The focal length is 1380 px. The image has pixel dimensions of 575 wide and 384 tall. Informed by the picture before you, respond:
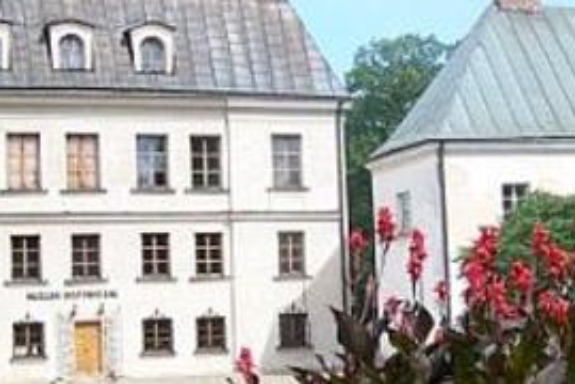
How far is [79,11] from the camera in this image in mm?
36650

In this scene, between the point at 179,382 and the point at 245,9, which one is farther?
the point at 245,9

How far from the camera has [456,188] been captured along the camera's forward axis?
110 feet

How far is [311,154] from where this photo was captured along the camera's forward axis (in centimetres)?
3759

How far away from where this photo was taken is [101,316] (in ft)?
116

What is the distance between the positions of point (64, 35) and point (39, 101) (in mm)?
1894

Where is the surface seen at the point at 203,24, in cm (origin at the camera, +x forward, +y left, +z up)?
(3763, 228, 453)

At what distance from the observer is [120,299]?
35.7 meters

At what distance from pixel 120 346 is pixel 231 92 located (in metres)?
7.29

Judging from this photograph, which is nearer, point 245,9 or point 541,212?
point 541,212

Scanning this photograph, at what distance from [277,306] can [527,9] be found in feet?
35.3

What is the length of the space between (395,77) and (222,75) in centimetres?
3500

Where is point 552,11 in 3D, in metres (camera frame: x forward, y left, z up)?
(38.46, -7.40, 5.02)

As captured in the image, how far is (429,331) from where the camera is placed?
5923mm

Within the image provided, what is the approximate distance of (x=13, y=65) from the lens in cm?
3543

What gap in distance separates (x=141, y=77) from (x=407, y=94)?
35.2 metres

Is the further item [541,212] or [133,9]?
[133,9]

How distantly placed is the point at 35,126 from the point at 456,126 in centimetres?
1073

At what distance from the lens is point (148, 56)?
1446 inches

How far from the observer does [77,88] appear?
116 ft

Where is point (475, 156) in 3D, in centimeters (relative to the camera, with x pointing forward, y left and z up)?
(3380, -463, 86)
